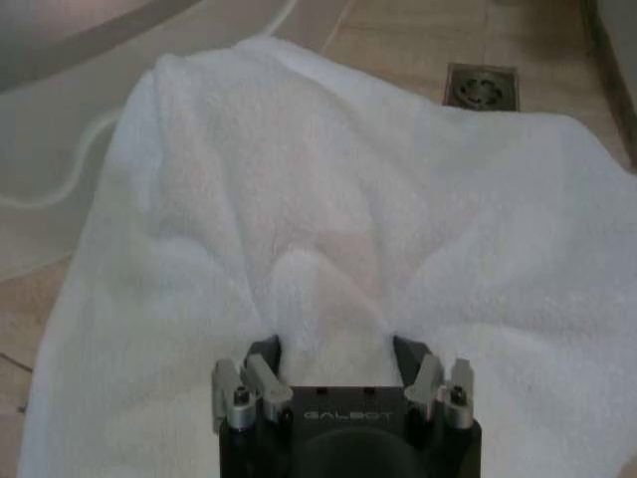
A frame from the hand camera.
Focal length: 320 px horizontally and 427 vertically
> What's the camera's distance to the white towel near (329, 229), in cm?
23.1 centimetres
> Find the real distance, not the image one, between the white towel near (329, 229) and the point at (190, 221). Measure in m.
0.104 metres
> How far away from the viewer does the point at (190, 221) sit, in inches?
9.5 inches
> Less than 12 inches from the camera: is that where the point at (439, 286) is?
Yes
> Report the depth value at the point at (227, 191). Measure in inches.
9.6 inches
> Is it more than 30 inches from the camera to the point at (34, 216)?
No
